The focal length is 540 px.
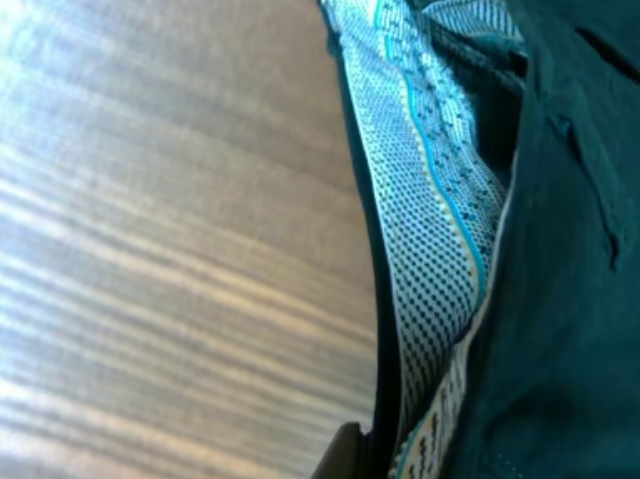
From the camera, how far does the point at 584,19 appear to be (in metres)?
0.226

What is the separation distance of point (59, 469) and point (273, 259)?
4.78 inches

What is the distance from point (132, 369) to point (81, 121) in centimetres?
9.9

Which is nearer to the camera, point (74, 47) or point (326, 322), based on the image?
point (74, 47)

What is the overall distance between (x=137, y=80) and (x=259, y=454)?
167mm

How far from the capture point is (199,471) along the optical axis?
24.4 centimetres

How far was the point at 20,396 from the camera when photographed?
0.731ft

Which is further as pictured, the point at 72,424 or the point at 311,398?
the point at 311,398

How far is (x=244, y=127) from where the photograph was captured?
22.5 centimetres

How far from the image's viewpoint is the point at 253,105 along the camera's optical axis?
0.225 metres

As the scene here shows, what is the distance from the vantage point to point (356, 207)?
241 millimetres

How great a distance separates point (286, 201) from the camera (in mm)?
234

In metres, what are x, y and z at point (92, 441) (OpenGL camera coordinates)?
(-0.092, -0.083, -0.232)

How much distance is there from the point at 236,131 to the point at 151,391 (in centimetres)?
11.3

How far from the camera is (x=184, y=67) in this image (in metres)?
0.217

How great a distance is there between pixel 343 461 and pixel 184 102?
17.5 cm

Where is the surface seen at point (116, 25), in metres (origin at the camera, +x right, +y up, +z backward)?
(-0.073, 0.078, -0.210)

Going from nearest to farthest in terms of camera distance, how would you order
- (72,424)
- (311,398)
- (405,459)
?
1. (405,459)
2. (72,424)
3. (311,398)

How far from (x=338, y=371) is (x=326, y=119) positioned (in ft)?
0.373

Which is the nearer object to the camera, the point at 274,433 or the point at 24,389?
the point at 24,389

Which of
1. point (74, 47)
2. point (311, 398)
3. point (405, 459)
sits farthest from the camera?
point (311, 398)

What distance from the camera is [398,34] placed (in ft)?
0.694

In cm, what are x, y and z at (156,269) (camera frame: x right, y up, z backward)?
(-6.5, -1.2, -22.6)
